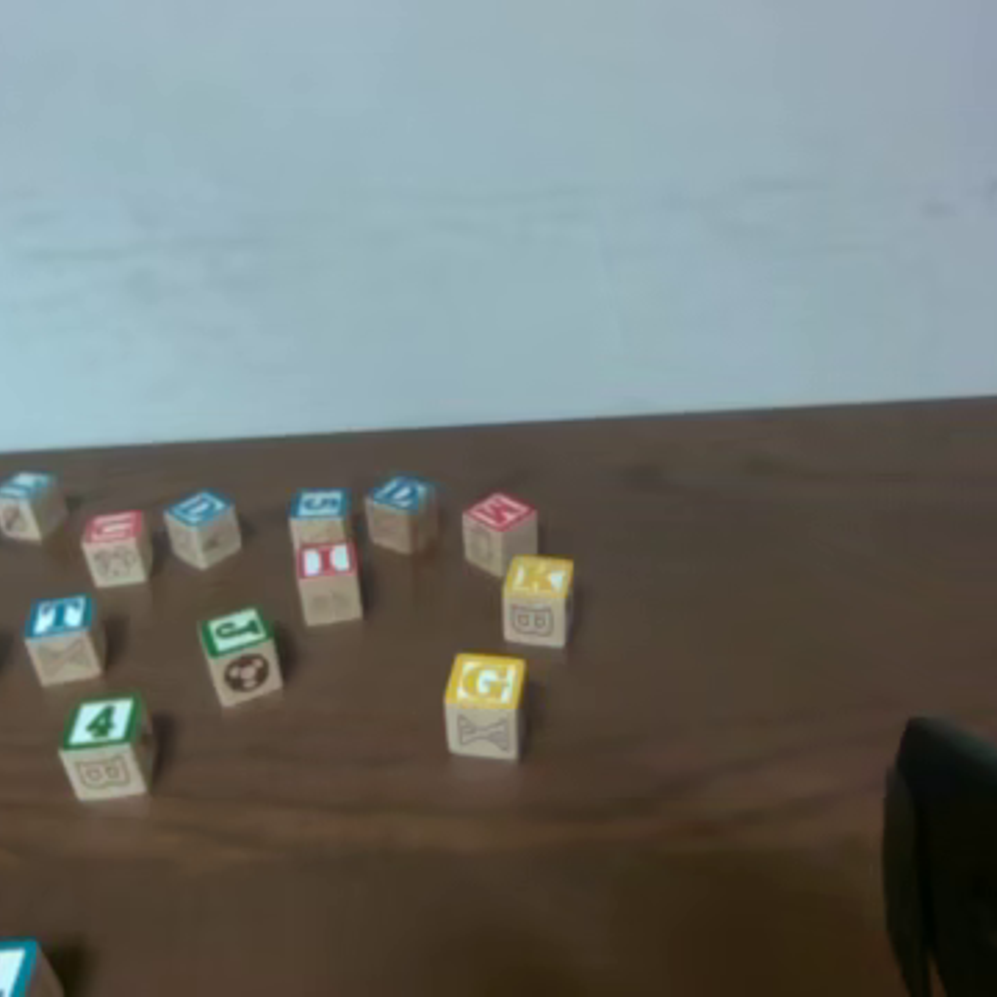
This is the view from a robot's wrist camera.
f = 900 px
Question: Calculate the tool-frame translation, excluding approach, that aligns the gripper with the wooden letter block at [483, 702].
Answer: right 3 cm, then down 16 cm

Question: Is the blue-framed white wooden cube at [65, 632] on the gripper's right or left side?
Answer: left

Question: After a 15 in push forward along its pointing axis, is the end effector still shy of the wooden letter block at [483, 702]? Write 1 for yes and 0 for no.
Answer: 0

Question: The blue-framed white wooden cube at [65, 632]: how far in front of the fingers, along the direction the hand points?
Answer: about 28 cm

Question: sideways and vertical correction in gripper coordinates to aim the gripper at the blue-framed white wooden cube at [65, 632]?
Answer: left 16 cm, then down 16 cm

